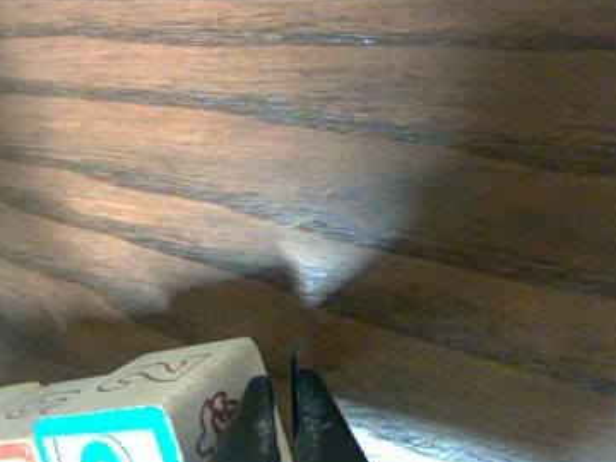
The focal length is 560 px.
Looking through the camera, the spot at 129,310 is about 0.117 m away.
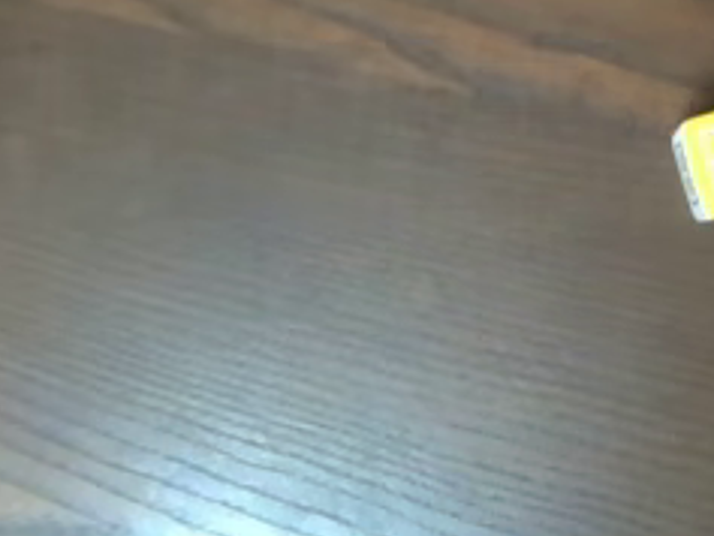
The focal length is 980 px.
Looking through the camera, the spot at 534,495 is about 0.327 m away.
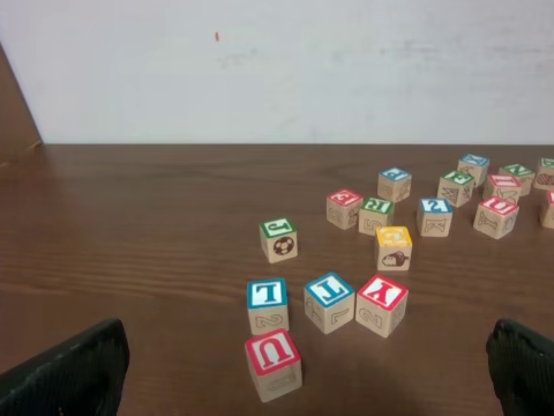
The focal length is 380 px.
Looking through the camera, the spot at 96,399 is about 0.087 m away.
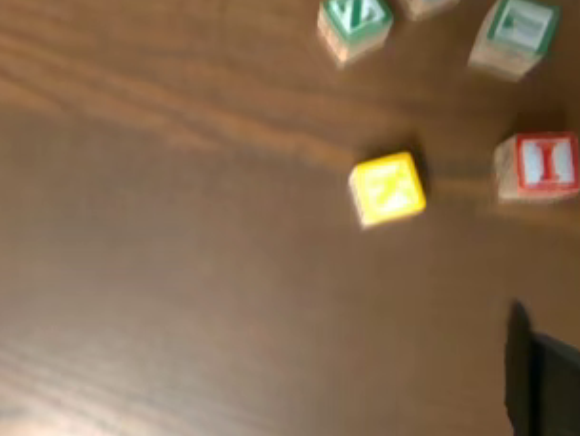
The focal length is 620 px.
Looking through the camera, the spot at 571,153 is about 0.340 m away.
